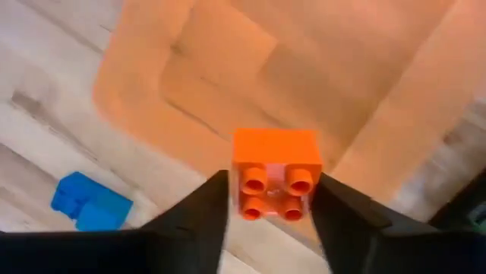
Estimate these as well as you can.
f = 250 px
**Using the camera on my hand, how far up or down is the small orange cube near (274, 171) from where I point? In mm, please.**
15 mm up

